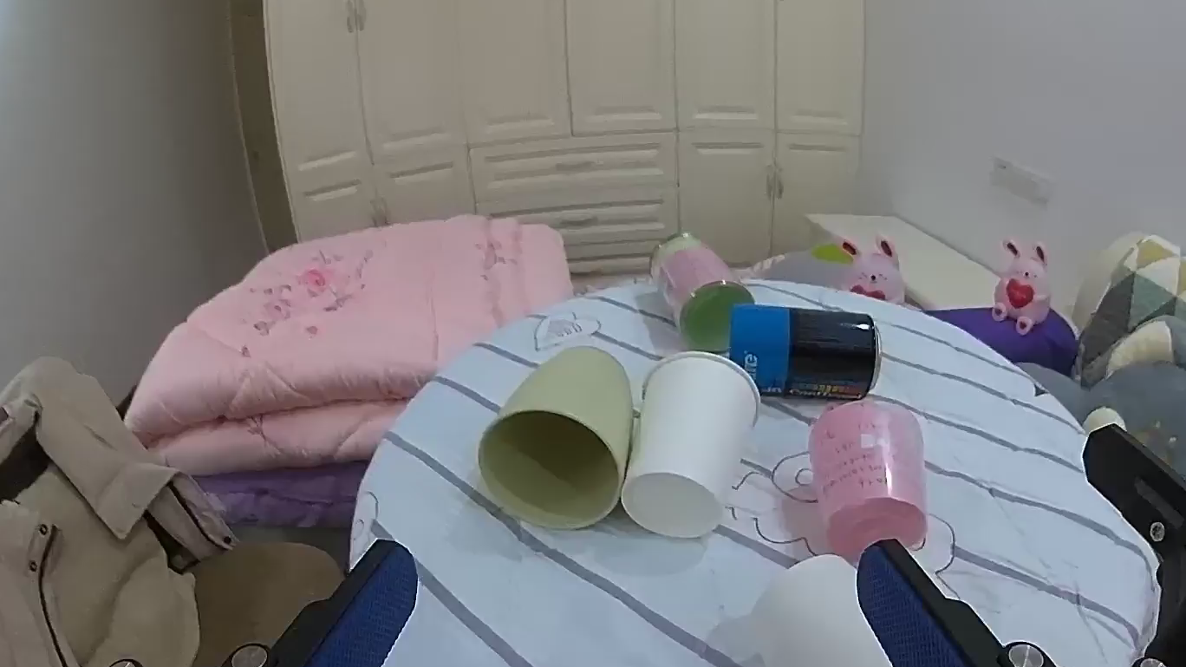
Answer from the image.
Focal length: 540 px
The white paper cup at (700, 408) is approximately 5.4 cm in width.
For the pink cup at (869, 443) versus the pink quilt at (296, 365), the deeper object is the pink quilt.
The physical length of the white paper cup at (700, 408) comes to roughly 10.3 cm.
Of the pair the green cup at (556, 451) and the white paper cup at (700, 408), the one farther out is the green cup.
